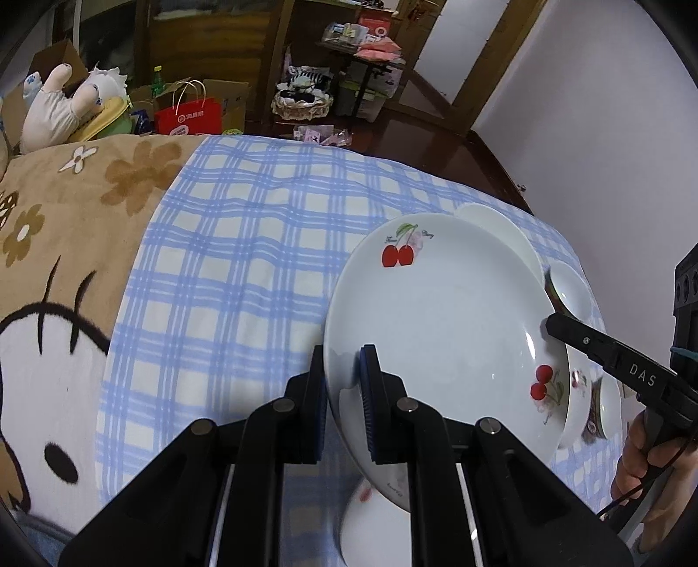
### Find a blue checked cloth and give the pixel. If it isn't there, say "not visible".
[244, 271]

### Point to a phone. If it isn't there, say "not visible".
not visible

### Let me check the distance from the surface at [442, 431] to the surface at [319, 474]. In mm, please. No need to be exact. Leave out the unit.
165

